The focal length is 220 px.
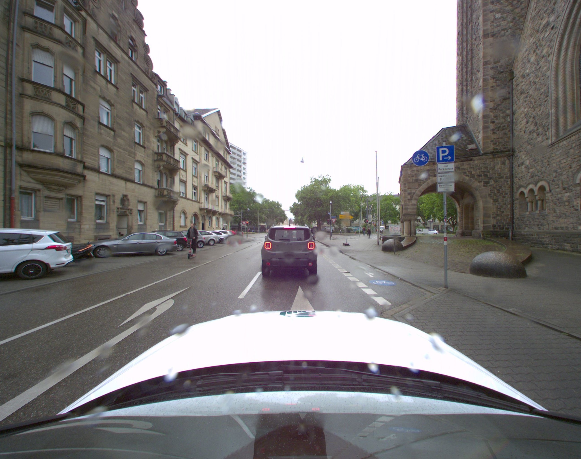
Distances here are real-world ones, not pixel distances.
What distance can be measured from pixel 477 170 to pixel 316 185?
59078mm

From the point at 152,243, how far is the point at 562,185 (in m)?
22.6

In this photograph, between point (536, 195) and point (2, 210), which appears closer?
point (2, 210)

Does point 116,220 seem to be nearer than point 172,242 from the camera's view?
No

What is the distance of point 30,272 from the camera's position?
22.7 ft

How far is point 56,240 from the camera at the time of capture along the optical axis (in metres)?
7.34

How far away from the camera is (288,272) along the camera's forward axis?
284 inches

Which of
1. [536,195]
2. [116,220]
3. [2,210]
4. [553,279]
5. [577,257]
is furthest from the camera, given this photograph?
[116,220]

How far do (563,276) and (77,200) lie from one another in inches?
937

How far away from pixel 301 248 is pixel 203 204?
3235 centimetres

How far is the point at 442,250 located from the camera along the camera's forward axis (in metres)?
12.5

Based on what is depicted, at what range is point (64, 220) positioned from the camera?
533 inches

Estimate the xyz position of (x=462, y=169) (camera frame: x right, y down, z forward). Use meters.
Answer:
(13.09, -4.54, 16.99)

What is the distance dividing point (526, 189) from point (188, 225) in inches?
1317

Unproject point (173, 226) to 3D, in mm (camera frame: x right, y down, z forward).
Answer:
(-14326, -228, 25772)

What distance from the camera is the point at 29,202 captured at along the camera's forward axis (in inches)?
474

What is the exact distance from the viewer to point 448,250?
12326mm

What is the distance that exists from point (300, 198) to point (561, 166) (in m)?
65.4

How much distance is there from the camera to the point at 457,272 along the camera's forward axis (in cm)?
729

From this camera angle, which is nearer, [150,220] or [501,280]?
[501,280]

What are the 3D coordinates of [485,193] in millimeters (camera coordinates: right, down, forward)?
(14417, -2582, 16393)

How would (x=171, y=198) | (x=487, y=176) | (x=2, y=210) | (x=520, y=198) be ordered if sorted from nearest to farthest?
(x=2, y=210), (x=520, y=198), (x=487, y=176), (x=171, y=198)

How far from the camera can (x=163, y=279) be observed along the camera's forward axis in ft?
22.5
